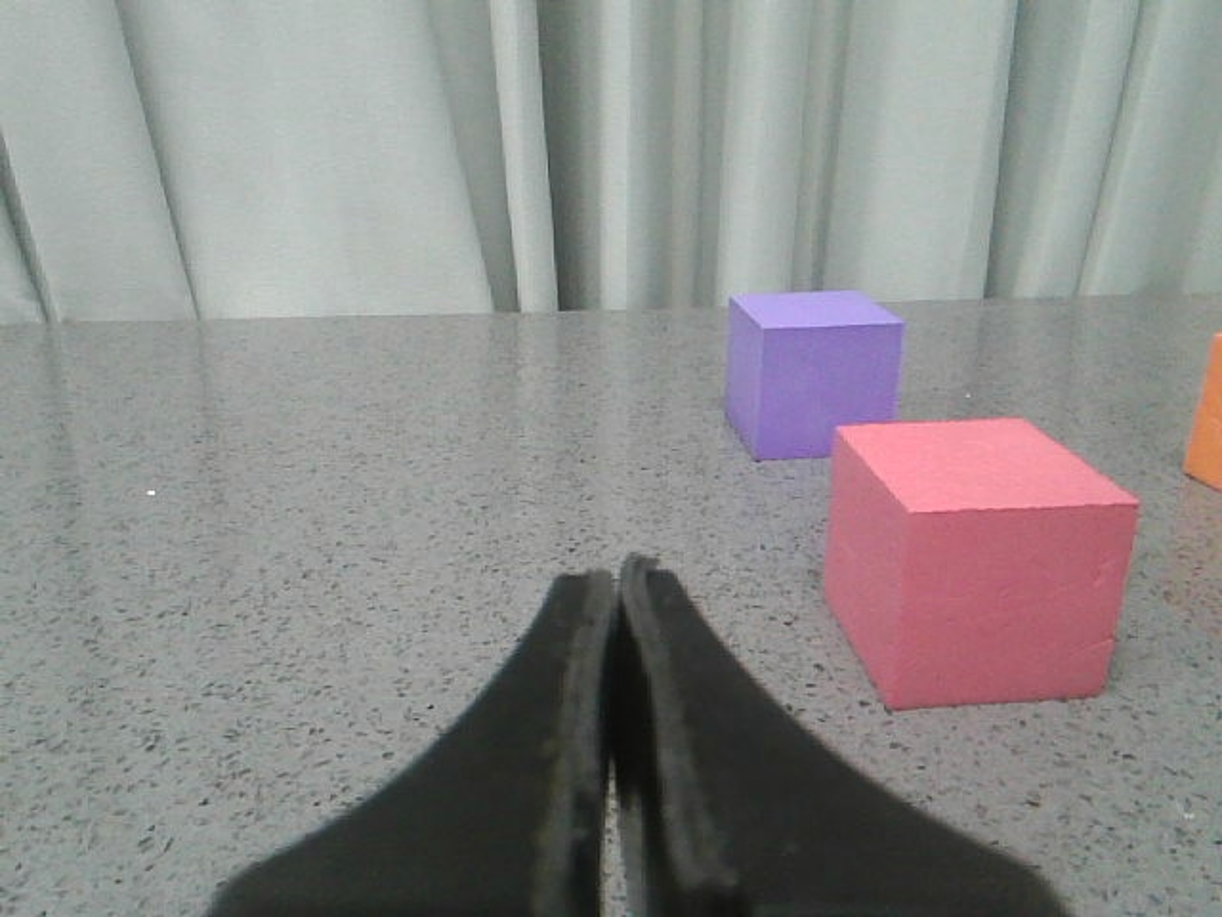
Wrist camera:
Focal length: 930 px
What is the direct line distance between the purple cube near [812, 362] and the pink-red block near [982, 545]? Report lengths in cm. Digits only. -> 16.6
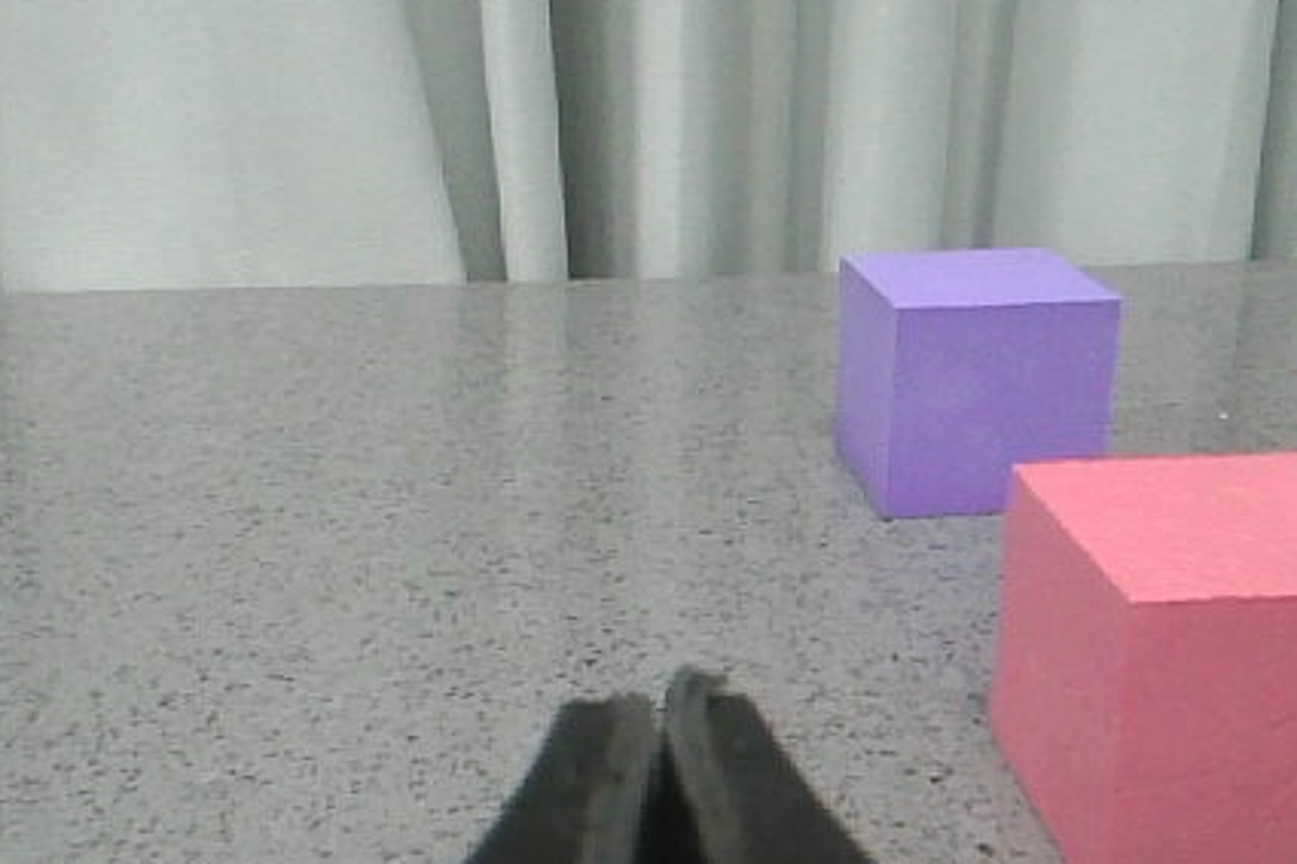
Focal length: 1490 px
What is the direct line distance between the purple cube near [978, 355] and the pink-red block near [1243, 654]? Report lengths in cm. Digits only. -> 16.6
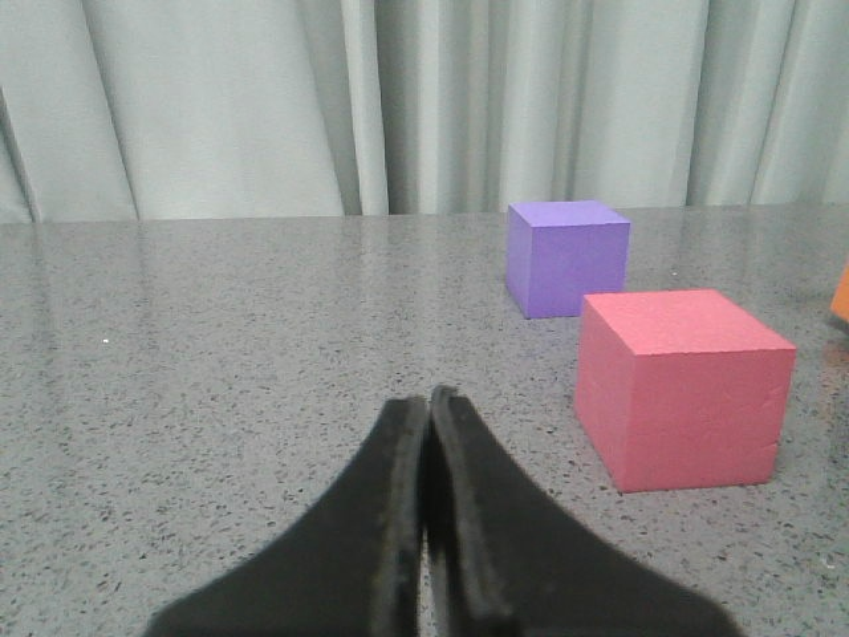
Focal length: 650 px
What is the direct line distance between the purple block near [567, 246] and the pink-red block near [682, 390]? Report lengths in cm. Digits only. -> 16.6
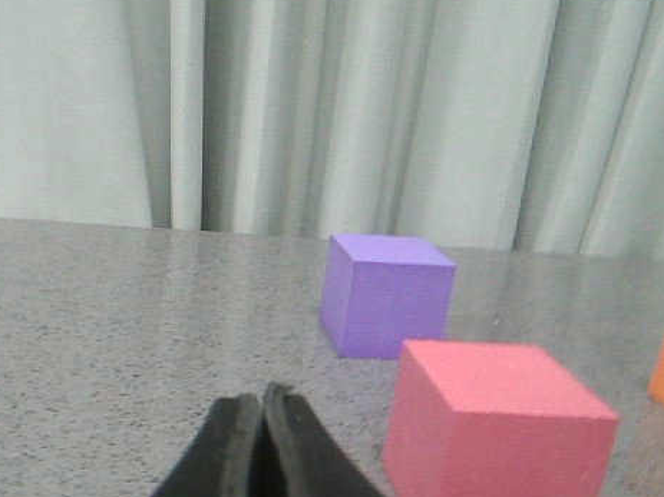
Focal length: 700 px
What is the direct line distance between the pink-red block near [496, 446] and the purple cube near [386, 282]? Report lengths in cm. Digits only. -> 16.6
